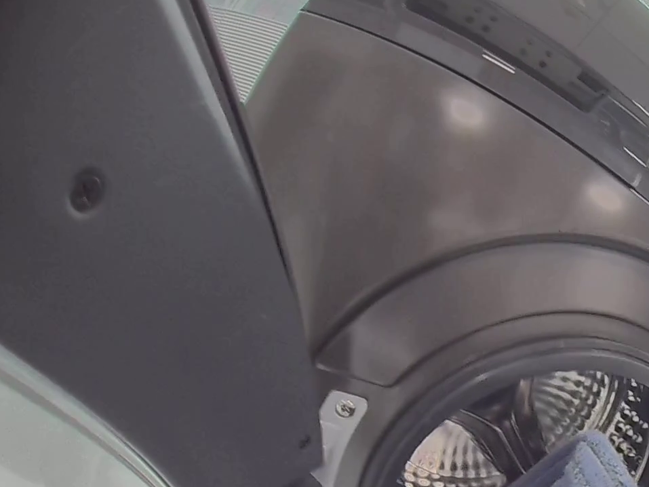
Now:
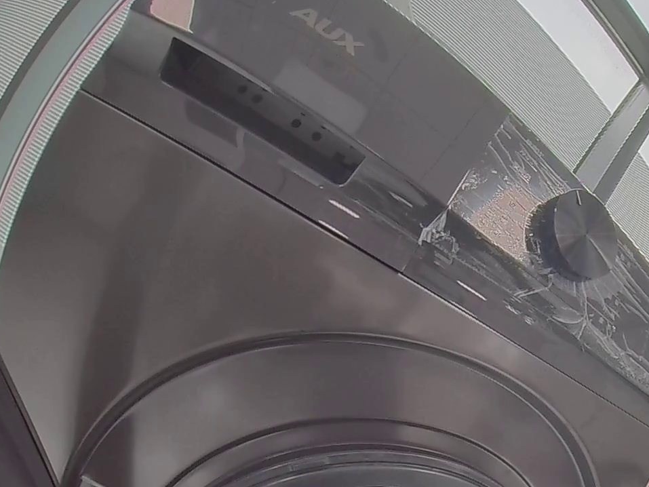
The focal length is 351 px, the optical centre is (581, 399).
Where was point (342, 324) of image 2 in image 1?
[585, 229]
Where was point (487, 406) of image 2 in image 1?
out of view
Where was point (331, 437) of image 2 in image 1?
[562, 327]
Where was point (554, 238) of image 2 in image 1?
out of view
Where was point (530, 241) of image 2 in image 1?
out of view
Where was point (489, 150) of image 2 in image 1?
out of view
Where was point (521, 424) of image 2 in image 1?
out of view
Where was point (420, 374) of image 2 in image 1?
[636, 277]
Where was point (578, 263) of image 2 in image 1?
out of view
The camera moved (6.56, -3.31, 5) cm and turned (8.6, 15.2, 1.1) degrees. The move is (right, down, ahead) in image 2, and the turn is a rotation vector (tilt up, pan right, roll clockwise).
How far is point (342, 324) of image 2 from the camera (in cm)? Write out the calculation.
In image 1: (585, 229)
Lens distortion: too large to triangulate
Estimated depth ≈ 15.2 cm
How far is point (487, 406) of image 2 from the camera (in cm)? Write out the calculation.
In image 1: out of view, so can't triangulate
Estimated depth ≈ 22.9 cm
